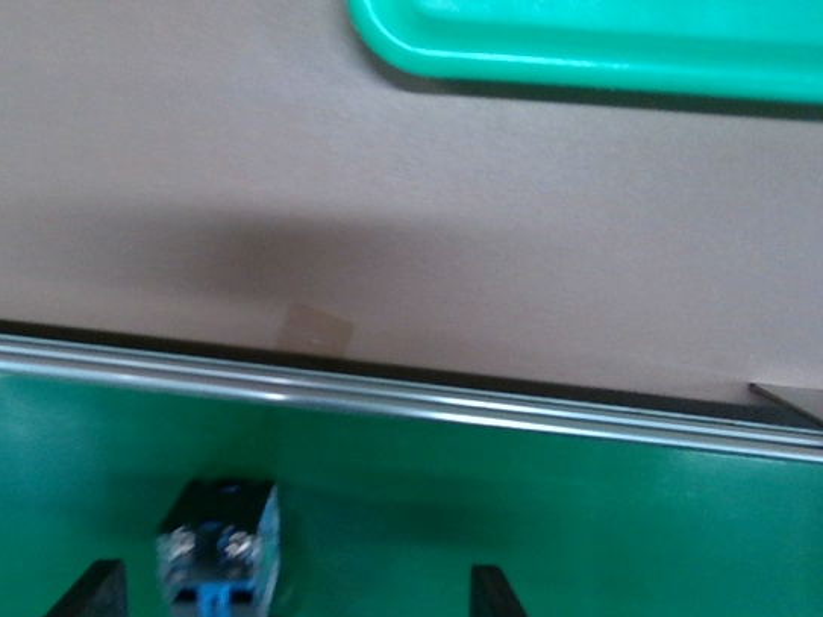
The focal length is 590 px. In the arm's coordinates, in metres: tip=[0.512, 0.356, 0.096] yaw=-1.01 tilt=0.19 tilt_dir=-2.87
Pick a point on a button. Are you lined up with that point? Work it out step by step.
Button: pixel (217, 590)
Going straight down, the gripper lands at: (314, 512)
Error right in the picture ≈ -0.028 m
Error up in the picture ≈ -0.011 m
Picture right, in the arm's axes = (cos(yaw), sin(yaw)) = (cos(-1.01), sin(-1.01)) = (0.532, -0.847)
Picture up, in the arm's axes = (-sin(yaw), cos(yaw)) = (0.847, 0.532)
Move = error right × picture right + error up × picture up = -0.028 × (0.532, -0.847) + (-0.011) × (0.847, 0.532) = (-0.024, 0.018) m
New position = tip + move = (0.512, 0.356) + (-0.024, 0.018) = (0.488, 0.374) m
Length of the move = √((-0.024)² + 0.018²) = 0.030 m
Lined up (within 0.02 m)? 0.030 ≥ 0.02, so no
